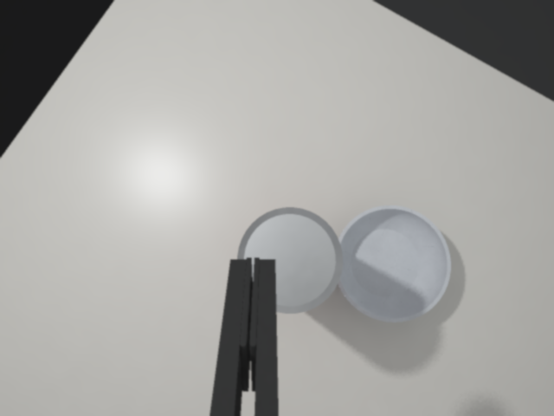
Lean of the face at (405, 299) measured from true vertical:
45°
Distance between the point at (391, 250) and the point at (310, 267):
5.8 inches
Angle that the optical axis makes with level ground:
82°
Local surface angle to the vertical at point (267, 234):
90°
